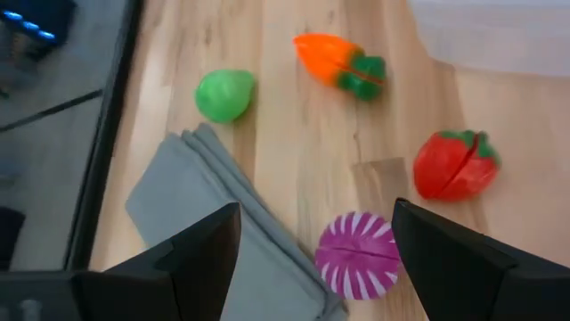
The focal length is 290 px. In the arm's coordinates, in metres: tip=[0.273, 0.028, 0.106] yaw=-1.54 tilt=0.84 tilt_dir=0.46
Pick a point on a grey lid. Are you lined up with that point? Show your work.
Grey lid: pixel (258, 267)
Going straight down, the gripper lands at: (359, 240)
Offset right in the image ≈ -0.083 m
Offset up in the image ≈ -0.013 m
Image right, in the arm's axes = (cos(yaw), sin(yaw)) = (cos(-1.54), sin(-1.54)) = (0.031, -1.000)
Image up, in the arm's axes = (-sin(yaw), cos(yaw)) = (1.000, 0.031)
Move = offset right · image right + offset up · image up = -0.083 · (0.031, -1.000) + (-0.013) · (1.000, 0.031) = (-0.016, 0.083) m
Target = tip + move = (0.273, 0.028) + (-0.016, 0.083) = (0.257, 0.111) m
Distance to move = √((-0.016)² + 0.083²) = 0.085 m
Lined up (within 0.02 m)? 0.085 ≥ 0.02, so no
